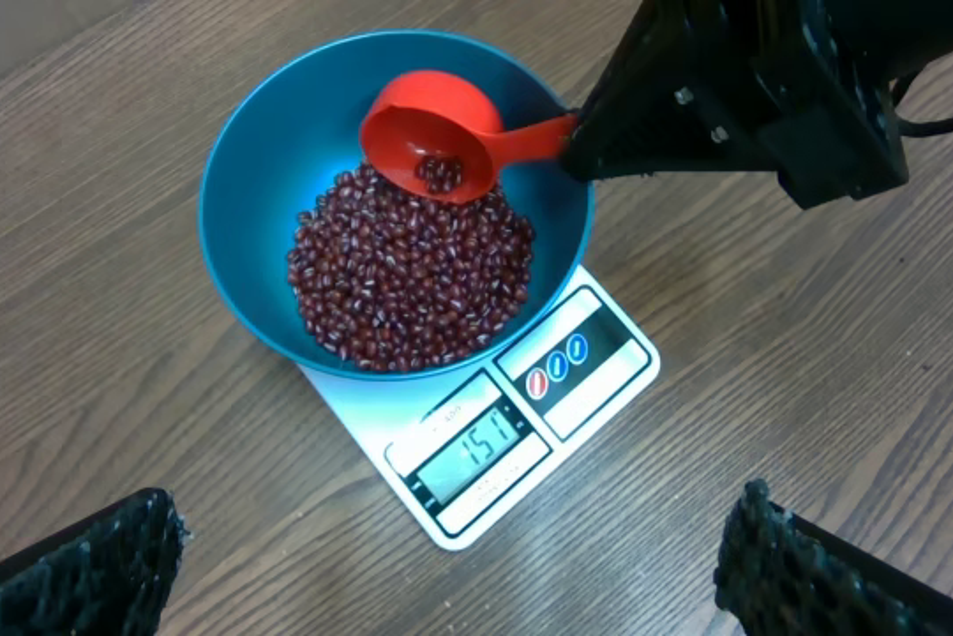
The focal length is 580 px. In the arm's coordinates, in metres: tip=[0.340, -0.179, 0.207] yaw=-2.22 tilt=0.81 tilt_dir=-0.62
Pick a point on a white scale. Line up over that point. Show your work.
White scale: at (466, 431)
Where the gripper would land: (467, 528)
Error right in the picture ≈ -0.001 m
Error up in the picture ≈ 0.047 m
Picture right, in the arm's axes = (cos(yaw), sin(yaw)) = (cos(-2.22), sin(-2.22)) = (-0.605, -0.797)
Picture up, in the arm's axes = (-sin(yaw), cos(yaw)) = (0.797, -0.605)
Move = error right × picture right + error up × picture up = -0.001 × (-0.605, -0.797) + 0.047 × (0.797, -0.605) = (0.038, -0.028) m
New position = tip + move = (0.340, -0.179) + (0.038, -0.028) = (0.378, -0.207) m
Distance to move = √(0.038² + (-0.028)²) = 0.047 m
Lined up already (within 0.02 m)? 0.047 ≥ 0.02, so no
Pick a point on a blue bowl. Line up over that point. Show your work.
Blue bowl: at (286, 143)
Where the gripper would land: (467, 528)
Error right in the picture ≈ -0.089 m
Error up in the picture ≈ 0.176 m
Picture right, in the arm's axes = (cos(yaw), sin(yaw)) = (cos(-2.22), sin(-2.22)) = (-0.605, -0.797)
Picture up, in the arm's axes = (-sin(yaw), cos(yaw)) = (0.797, -0.605)
Move = error right × picture right + error up × picture up = -0.089 × (-0.605, -0.797) + 0.176 × (0.797, -0.605) = (0.194, -0.036) m
New position = tip + move = (0.340, -0.179) + (0.194, -0.036) = (0.534, -0.215) m
Distance to move = √(0.194² + (-0.036)²) = 0.197 m
Lined up already (within 0.02 m)? 0.197 ≥ 0.02, so no
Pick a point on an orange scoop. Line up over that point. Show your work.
Orange scoop: at (431, 117)
Where the gripper would land: (467, 528)
Error right in the picture ≈ -0.015 m
Error up in the picture ≈ 0.162 m
Picture right, in the arm's axes = (cos(yaw), sin(yaw)) = (cos(-2.22), sin(-2.22)) = (-0.605, -0.797)
Picture up, in the arm's axes = (-sin(yaw), cos(yaw)) = (0.797, -0.605)
Move = error right × picture right + error up × picture up = -0.015 × (-0.605, -0.797) + 0.162 × (0.797, -0.605) = (0.138, -0.086) m
New position = tip + move = (0.340, -0.179) + (0.138, -0.086) = (0.478, -0.265) m
Distance to move = √(0.138² + (-0.086)²) = 0.163 m
Lined up already (within 0.02 m)? 0.163 ≥ 0.02, so no
